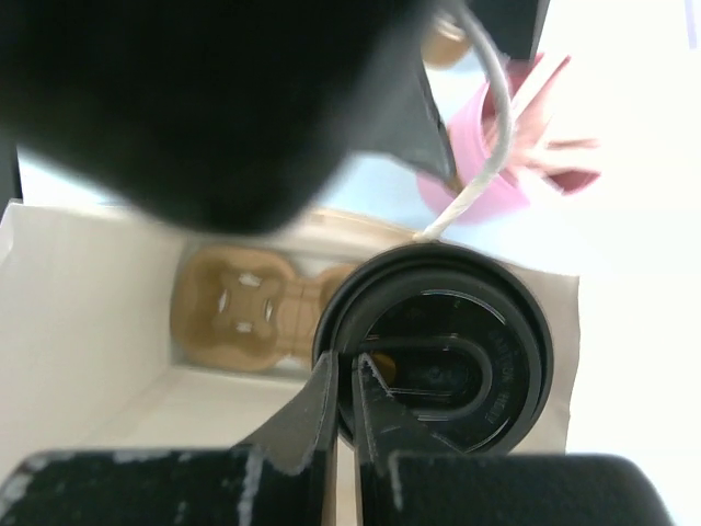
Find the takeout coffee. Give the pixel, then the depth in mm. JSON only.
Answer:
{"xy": [460, 351], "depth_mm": 155}

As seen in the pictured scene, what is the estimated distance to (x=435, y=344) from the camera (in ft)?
0.508

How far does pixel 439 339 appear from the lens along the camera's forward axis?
15.5 cm

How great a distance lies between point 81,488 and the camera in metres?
0.030

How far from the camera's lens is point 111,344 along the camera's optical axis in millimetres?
257

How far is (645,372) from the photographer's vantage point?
18.54 inches

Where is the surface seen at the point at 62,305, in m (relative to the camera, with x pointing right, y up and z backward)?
(-0.146, -0.019, -0.212)

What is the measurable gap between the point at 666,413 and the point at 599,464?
57.6 centimetres

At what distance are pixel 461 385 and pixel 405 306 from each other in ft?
0.113

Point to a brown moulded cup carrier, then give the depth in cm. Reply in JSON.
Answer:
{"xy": [246, 307], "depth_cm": 36.2}

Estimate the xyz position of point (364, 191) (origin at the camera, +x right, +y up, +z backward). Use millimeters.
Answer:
(8, 74, -419)

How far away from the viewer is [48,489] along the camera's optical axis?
3.0cm

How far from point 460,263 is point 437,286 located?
0.041 ft

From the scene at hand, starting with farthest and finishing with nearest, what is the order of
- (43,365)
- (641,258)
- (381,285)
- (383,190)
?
(641,258) → (383,190) → (43,365) → (381,285)

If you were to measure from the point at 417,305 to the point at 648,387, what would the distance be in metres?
0.456

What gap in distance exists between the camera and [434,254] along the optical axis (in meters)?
0.155

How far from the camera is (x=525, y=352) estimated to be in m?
0.155

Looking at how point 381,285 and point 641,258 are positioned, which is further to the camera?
point 641,258

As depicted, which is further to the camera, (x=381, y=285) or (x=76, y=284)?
(x=76, y=284)
